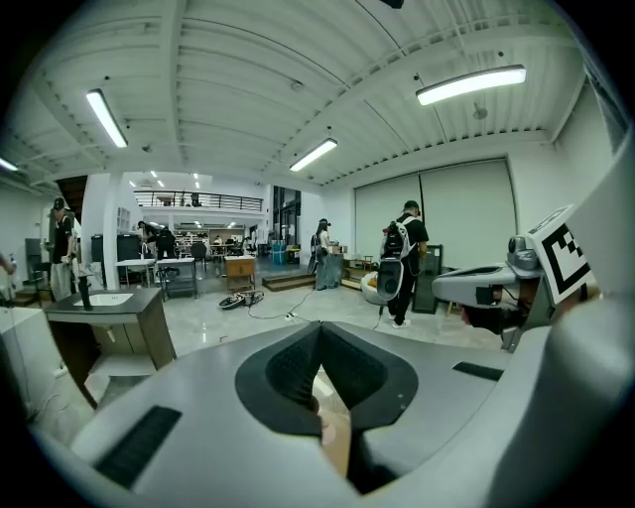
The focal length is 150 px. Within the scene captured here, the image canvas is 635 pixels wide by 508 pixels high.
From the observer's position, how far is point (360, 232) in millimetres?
3952

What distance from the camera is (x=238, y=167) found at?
10.066ft

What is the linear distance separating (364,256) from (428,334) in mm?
2186

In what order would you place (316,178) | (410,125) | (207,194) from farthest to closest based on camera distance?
(207,194) > (316,178) > (410,125)

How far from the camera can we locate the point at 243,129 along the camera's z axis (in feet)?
6.137

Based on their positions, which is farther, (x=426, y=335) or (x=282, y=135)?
(x=282, y=135)

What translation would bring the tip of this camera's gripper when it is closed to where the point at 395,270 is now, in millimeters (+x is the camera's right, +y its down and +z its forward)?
(860, 170, 1468)

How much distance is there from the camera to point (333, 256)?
11.972 feet

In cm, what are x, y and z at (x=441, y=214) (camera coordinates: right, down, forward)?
(244.8, -72.0, 246.5)

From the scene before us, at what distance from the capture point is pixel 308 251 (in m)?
5.354

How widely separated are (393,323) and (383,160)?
3351 millimetres

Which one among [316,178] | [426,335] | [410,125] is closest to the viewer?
[426,335]

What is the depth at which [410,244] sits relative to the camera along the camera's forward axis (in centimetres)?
158.6

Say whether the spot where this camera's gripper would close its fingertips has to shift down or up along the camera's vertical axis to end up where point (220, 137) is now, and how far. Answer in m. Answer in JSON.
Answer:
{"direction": "up", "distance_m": 2.007}

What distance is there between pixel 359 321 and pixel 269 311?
1421 millimetres

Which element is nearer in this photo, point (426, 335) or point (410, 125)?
point (426, 335)

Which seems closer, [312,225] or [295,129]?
[295,129]

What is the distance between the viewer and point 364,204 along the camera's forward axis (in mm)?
3823

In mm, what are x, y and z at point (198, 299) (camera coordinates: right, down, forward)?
(-2388, 969, 2438)

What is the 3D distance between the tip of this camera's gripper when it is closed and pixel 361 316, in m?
2.328

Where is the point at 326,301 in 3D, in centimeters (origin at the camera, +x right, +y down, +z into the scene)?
(15.5, 95.6, 273.8)

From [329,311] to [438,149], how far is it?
3.658 m

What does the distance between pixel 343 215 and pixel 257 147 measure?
273.5cm

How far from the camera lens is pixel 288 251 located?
5.773m

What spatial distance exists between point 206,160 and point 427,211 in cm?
486.4

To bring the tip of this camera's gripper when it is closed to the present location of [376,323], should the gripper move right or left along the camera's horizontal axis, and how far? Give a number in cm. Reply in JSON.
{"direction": "right", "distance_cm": 79.6}

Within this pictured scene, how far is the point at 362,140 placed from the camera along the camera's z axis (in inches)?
91.74
